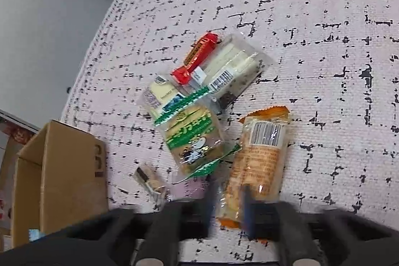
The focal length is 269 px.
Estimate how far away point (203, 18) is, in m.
0.340
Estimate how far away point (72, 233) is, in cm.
6.7
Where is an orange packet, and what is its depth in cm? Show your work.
Position in the image: (260, 160)
Edges: (233, 161), (283, 174)
Apparent span = √((283 - 233)² + (174 - 161)²) = 52 px
Real span ≈ 4.0 cm
Distance = focal length · real span / apparent span = 269 · 4.0 / 52 = 20.7 cm
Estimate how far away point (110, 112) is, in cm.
38.1
